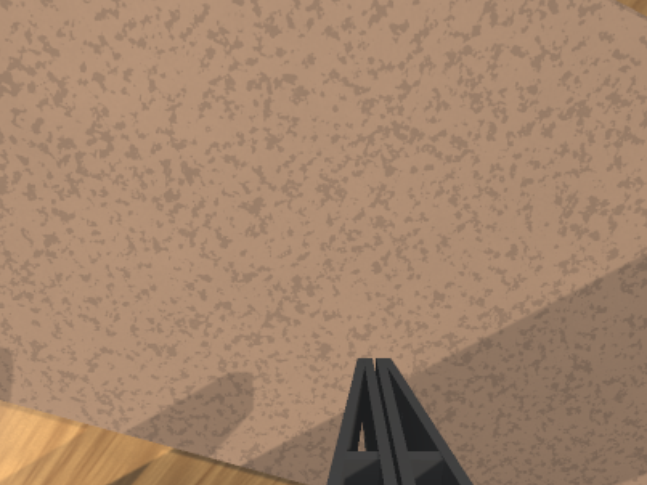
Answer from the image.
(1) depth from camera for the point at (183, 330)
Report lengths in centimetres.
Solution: 13.2
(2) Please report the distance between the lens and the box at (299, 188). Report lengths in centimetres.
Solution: 11.9
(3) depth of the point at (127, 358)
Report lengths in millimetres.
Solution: 134
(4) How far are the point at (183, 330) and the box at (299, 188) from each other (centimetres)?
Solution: 4.5
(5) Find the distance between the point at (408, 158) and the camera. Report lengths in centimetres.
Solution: 11.8
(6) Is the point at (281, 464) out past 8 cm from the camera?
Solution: Yep.
